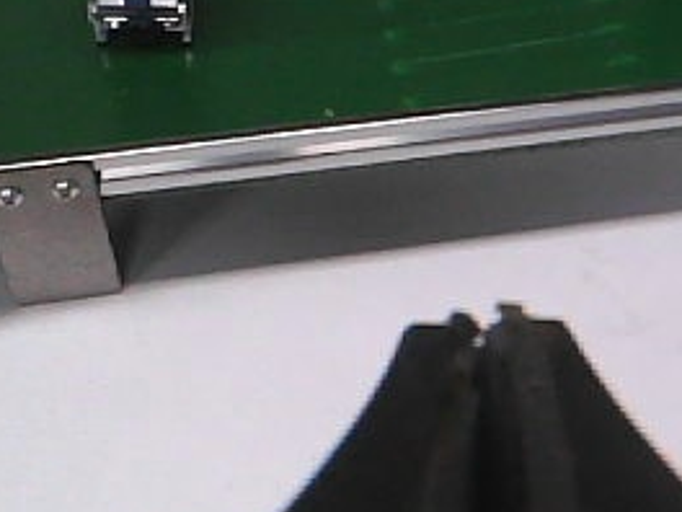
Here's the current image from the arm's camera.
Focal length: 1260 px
<question>The surface at column 569, row 342 or the surface at column 357, row 29, which one's closer?</question>
<answer>surface at column 569, row 342</answer>
<question>Estimate the true distance between the surface at column 347, row 143 and the surface at column 357, row 29. I need it in cm. Digits only.</question>
<answer>4</answer>
<question>Depth to the surface at column 282, row 391, please. I need it in cm. Digits only.</question>
<answer>41</answer>
<question>Where along the depth axis is the surface at column 171, row 21, counting from the camera? I need it in cm. Digits only.</question>
<answer>39</answer>
<question>So how far is the surface at column 282, row 391 from the surface at column 569, row 342? I need it in cm. Digits only.</question>
<answer>31</answer>
